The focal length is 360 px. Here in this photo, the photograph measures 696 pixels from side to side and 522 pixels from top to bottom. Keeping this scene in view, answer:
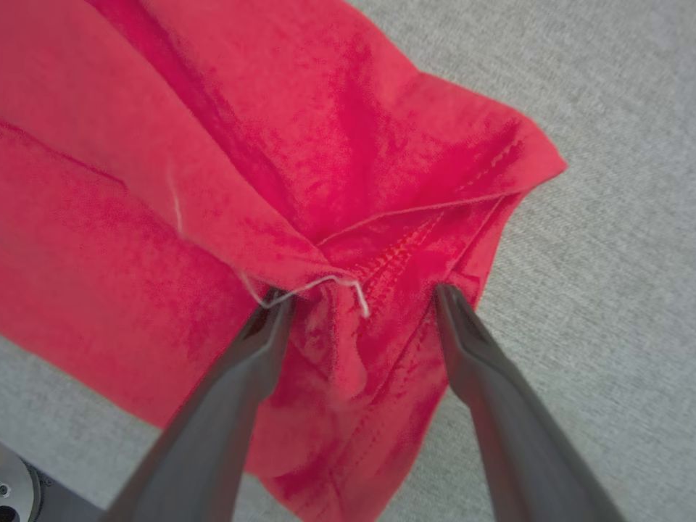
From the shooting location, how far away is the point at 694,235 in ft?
0.380

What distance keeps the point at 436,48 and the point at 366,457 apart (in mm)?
127

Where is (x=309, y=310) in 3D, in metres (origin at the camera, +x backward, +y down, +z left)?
(-0.102, 0.014, 0.011)

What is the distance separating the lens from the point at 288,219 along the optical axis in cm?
10.4

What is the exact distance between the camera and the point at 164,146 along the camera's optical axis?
97 mm

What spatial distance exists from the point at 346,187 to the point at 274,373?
55 mm

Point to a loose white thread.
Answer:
(362, 298)

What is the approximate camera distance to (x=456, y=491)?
4.48 inches

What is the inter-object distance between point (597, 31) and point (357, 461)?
0.160 meters

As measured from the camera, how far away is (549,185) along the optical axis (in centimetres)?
11.2

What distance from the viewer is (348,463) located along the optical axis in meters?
0.104

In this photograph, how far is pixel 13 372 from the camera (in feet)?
0.371

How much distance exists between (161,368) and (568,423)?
131mm

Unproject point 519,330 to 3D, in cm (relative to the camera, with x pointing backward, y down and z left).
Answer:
(-11.2, 2.2, -5.4)

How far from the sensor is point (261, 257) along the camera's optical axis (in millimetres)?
94
